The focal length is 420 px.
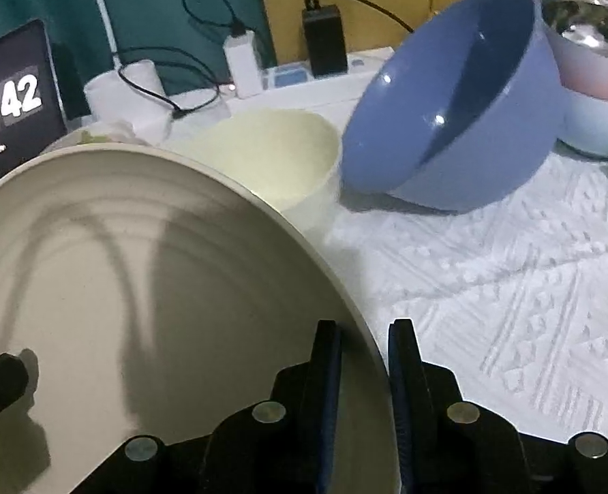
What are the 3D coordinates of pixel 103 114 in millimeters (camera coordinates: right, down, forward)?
(-232, -145, 423)

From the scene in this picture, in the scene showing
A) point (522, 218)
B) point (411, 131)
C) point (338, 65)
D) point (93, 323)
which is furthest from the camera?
point (338, 65)

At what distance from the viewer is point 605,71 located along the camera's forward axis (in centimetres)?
19.9

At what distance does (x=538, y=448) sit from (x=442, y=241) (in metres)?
0.197

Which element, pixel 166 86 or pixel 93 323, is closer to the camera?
pixel 93 323

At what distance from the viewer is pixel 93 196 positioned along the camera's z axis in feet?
0.436

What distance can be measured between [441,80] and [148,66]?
31.4cm

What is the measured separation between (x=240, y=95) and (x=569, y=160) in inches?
12.24

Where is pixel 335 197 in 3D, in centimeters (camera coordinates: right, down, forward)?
(1.7, -2.7, 23.2)

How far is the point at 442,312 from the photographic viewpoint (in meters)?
0.218

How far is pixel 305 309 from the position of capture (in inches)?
5.00

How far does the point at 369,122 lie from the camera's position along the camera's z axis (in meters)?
0.303

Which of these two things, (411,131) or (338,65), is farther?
(338,65)

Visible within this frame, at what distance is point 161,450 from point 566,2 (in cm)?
37.2

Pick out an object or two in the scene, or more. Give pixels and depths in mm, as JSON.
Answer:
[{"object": "bench", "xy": [572, 308], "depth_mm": 195}, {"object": "blue bowl", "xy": [455, 95], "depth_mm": 298}]

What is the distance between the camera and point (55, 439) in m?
0.140

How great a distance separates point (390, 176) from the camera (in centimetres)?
28.4

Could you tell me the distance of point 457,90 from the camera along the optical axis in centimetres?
29.6
